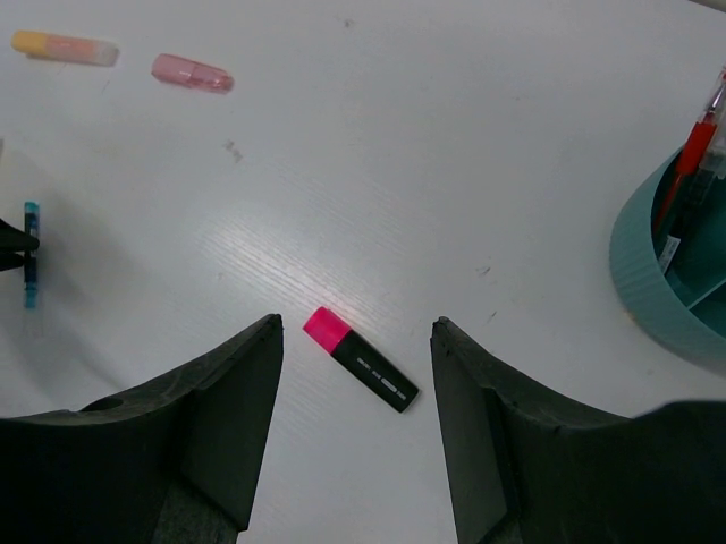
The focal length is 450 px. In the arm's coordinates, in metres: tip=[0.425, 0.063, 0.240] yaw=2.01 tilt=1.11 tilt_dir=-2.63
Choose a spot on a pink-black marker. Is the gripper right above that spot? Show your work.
Pink-black marker: pixel (346, 346)
Spot straight below the gripper: (408, 356)
Error right in the picture: about -0.048 m
Error up in the picture: about 0.007 m
Picture right, in the arm's axes = (cos(yaw), sin(yaw)) = (cos(2.01), sin(2.01)) = (-0.425, 0.905)
Picture up, in the arm's axes = (-sin(yaw), cos(yaw)) = (-0.905, -0.425)
Move = error right * picture right + error up * picture up = -0.048 * (-0.425, 0.905) + 0.007 * (-0.905, -0.425) = (0.014, -0.046) m
Target = tip + move = (0.425, 0.063) + (0.014, -0.046) = (0.439, 0.017) m
Length of the move = sqrt(0.014^2 + (-0.046)^2) = 0.048 m
Lined up (within 0.02 m)? 0.048 >= 0.02, so no
